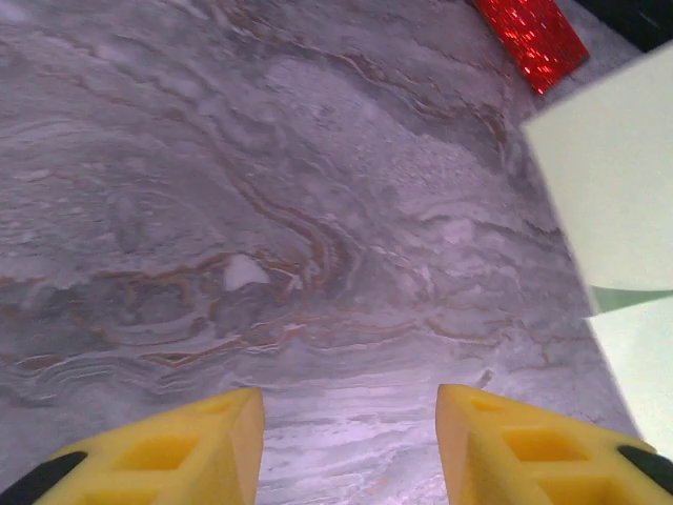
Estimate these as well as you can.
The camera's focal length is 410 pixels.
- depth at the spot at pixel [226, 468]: 68 millimeters
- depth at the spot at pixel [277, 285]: 215 millimeters
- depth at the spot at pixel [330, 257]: 228 millimeters
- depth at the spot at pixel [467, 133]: 278 millimeters
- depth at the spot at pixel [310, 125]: 241 millimeters
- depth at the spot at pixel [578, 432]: 67 millimeters
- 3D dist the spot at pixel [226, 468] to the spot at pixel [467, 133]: 261 millimeters
